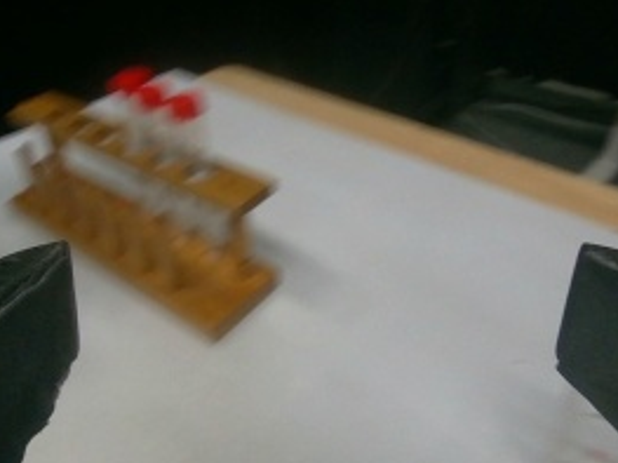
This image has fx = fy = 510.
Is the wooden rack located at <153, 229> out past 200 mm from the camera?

yes

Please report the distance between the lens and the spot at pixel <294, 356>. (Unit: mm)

around 309 mm

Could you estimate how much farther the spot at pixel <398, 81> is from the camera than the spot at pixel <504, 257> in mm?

around 1227 mm

